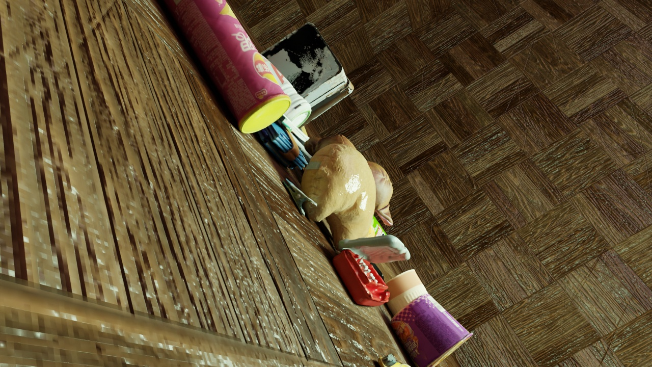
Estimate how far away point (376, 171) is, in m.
0.793
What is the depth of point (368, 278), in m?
0.640
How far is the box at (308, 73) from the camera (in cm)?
95.9
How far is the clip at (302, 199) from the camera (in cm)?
62.7
